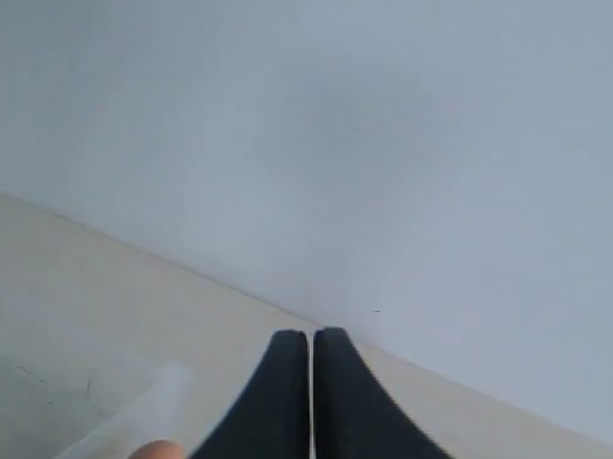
Input: Is it the case that pixel (323, 374) lies farther from the camera than pixel (596, 41)? Return a boolean.
Output: False
Input: Is it the case that pixel (75, 239) lies farther from the camera than pixel (12, 352)? Return a boolean.
Output: True
Input: Is it the case that pixel (236, 73) lies farther from the camera than pixel (512, 36)? Return a boolean.
Output: True
Input: Check whether the distance from the camera to pixel (6, 397) is below 80 cm. Return a boolean.
Output: True
